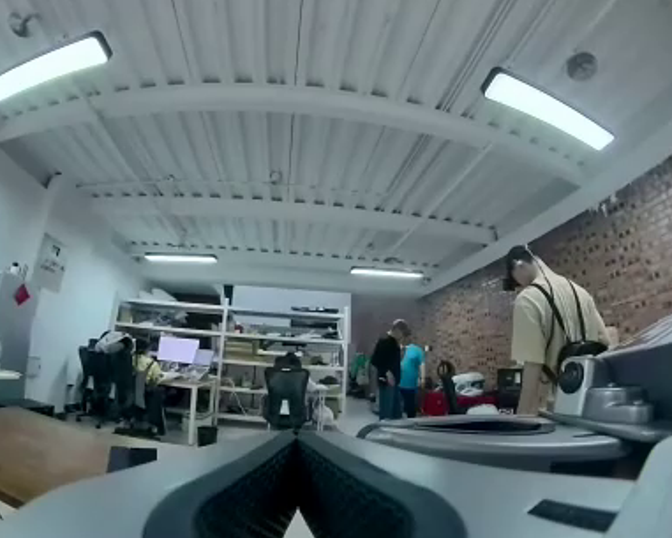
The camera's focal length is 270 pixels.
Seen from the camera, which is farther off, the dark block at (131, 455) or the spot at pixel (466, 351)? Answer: The spot at pixel (466, 351)
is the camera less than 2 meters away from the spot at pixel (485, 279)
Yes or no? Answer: No
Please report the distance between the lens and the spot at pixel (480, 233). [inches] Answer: 141 inches
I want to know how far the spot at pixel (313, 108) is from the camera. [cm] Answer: 172 centimeters
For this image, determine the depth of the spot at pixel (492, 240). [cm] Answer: 358 centimeters
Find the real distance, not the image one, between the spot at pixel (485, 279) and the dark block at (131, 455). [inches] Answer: 164 inches
